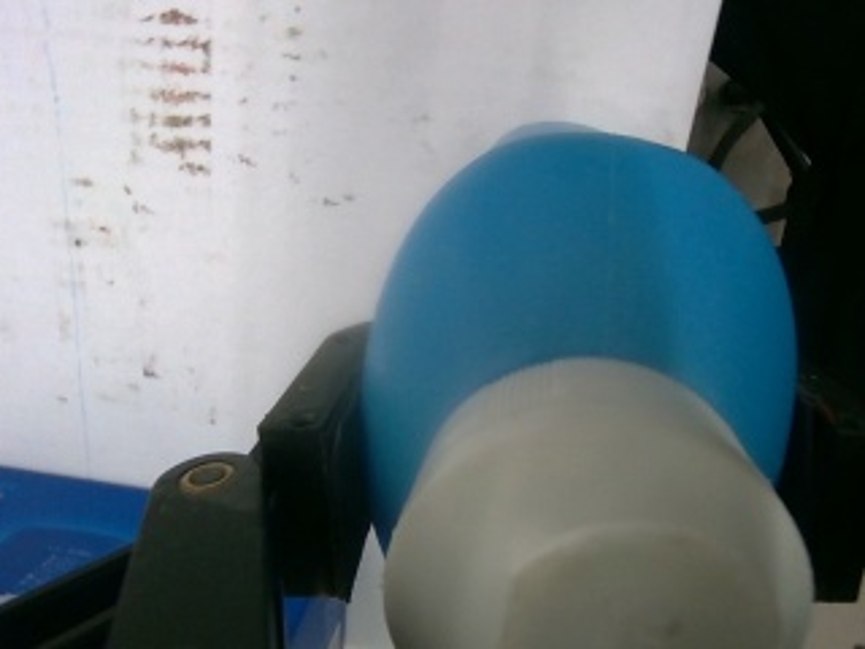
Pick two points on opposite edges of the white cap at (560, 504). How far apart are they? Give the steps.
Actual size ≈ 3.7 cm
Endpoints: (409, 504), (779, 504)
Apparent size = 779 − 409 = 370 px
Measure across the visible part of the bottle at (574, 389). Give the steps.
Actual size ≈ 6.4 cm
Endpoints: (363, 389), (793, 389)
Apparent size = 793 − 363 = 430 px
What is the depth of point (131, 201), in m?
0.31
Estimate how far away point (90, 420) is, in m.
0.35
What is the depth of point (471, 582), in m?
0.05
